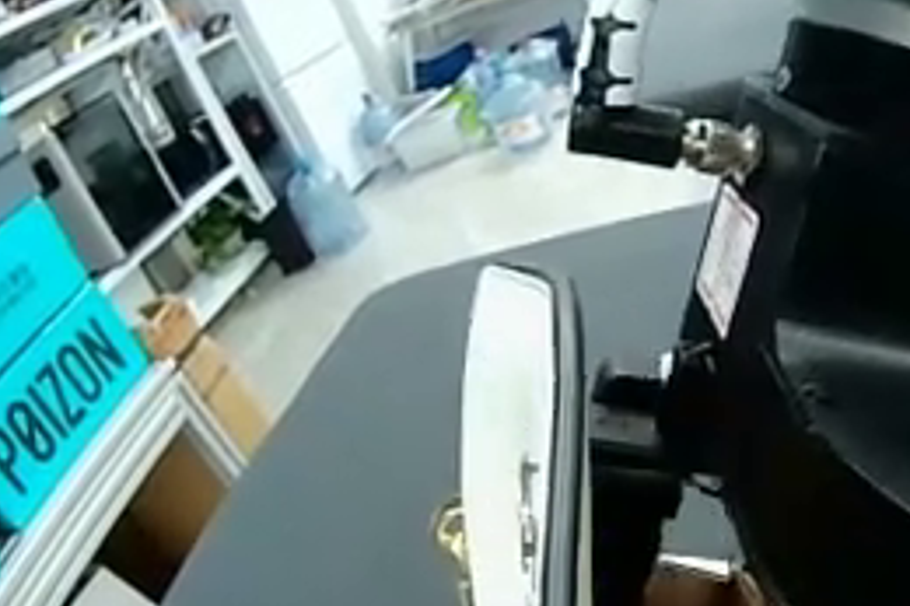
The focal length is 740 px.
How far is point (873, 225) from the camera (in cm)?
10.5
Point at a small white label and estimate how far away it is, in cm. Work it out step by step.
Position in the image: (736, 225)
Edges: (711, 313), (741, 198)
Apparent span = sqrt((741 - 711)**2 + (313 - 198)**2) = 119 px
Real span ~ 2.4 cm
Depth = focal length * real span / apparent span = 740 * 2.4 / 119 = 14.9 cm
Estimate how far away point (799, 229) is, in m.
0.107
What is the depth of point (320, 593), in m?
0.446
